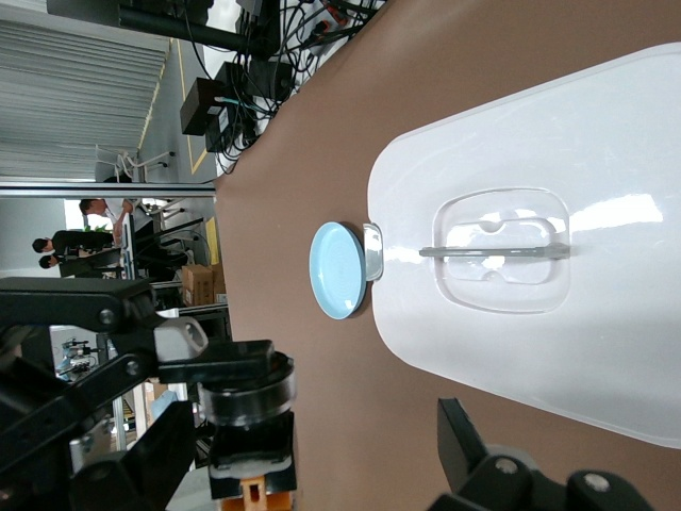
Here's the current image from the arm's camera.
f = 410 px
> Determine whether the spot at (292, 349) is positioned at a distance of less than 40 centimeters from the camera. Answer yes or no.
no
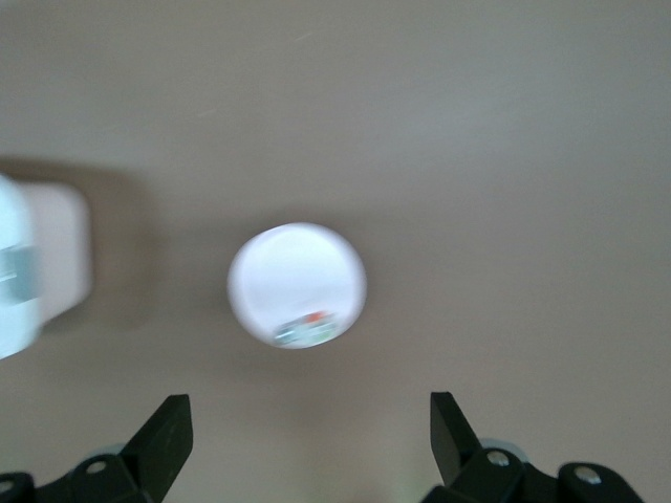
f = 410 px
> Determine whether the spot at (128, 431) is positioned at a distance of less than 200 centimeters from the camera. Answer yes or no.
yes
